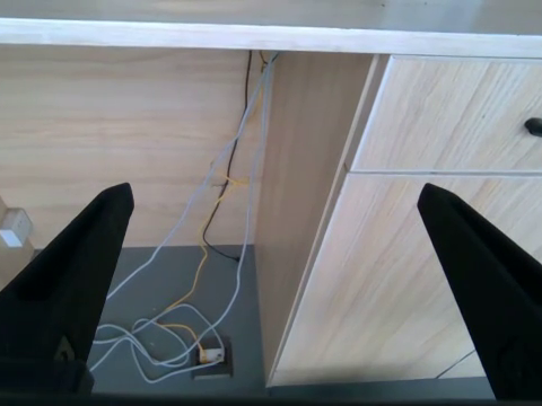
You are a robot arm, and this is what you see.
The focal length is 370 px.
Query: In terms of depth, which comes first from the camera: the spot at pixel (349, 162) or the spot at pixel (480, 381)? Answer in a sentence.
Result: Of the two, the spot at pixel (349, 162) and the spot at pixel (480, 381), the one nearest the camera is the spot at pixel (349, 162).
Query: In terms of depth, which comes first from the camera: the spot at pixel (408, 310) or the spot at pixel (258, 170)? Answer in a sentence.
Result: Of the two, the spot at pixel (408, 310) and the spot at pixel (258, 170), the one nearest the camera is the spot at pixel (408, 310).
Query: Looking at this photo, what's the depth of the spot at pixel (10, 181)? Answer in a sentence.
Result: From the lens, the spot at pixel (10, 181) is about 101.5 cm away.
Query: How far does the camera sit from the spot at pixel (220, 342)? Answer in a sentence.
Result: From the lens, the spot at pixel (220, 342) is about 108.9 cm away.
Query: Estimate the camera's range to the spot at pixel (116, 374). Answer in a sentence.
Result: Relative to the camera, the spot at pixel (116, 374) sits at a depth of 101.5 cm.
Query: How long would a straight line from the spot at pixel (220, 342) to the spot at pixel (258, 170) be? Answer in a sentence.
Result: The straight-line distance between the spot at pixel (220, 342) and the spot at pixel (258, 170) is 50.6 cm.
